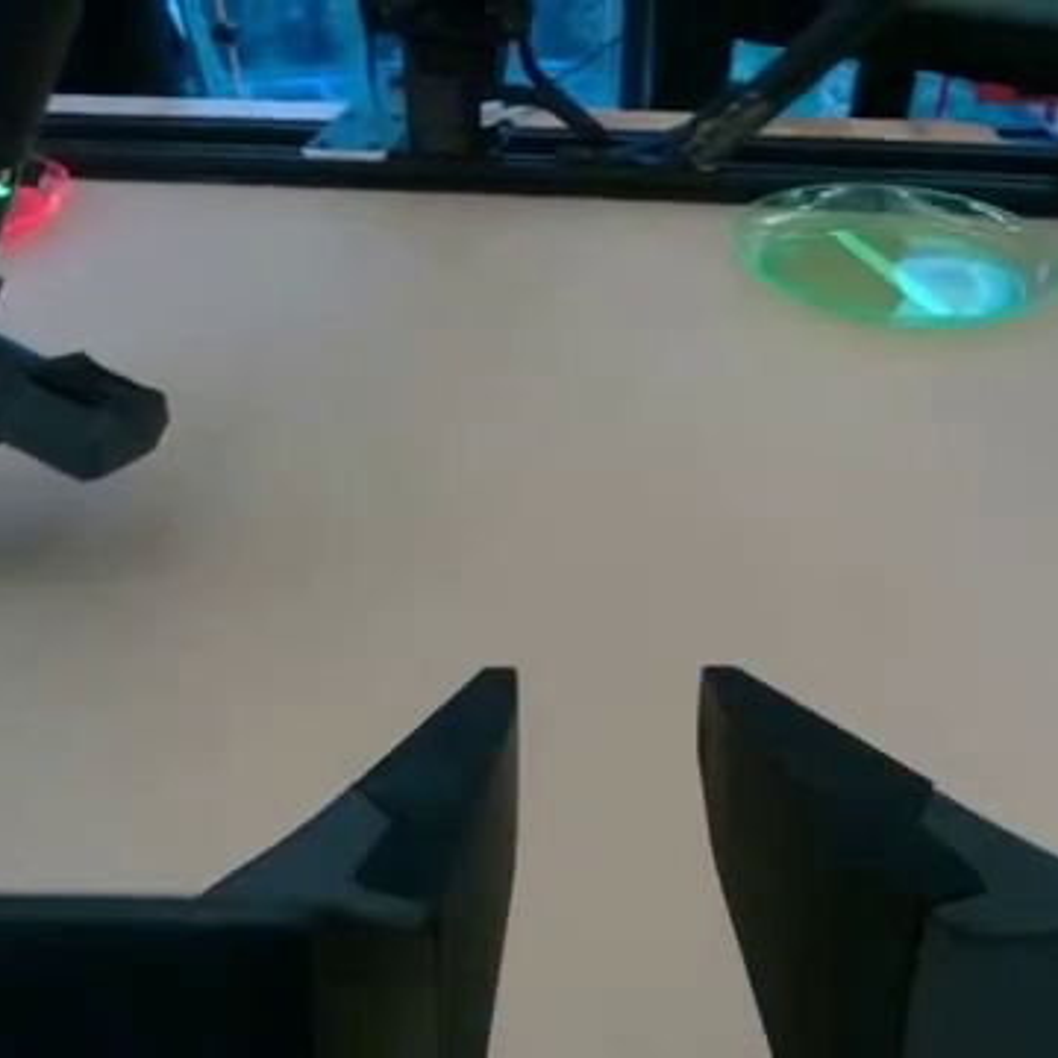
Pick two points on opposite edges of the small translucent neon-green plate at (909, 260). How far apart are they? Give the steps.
Real size ≈ 16.3 cm
Edge pixels: (742, 257), (1056, 257)
Size in the image = 1056 - 742 = 314 px
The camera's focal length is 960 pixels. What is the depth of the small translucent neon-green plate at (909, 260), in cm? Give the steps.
Distance = focal length * real size / size in the image = 960 * 16.3 / 314 = 49.8 cm
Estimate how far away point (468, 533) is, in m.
0.326
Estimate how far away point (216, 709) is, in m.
0.269
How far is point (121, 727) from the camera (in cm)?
26.4
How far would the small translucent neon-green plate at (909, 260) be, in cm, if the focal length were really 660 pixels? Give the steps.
Distance = focal length * real size / size in the image = 660 * 16.3 / 314 = 34.3 cm
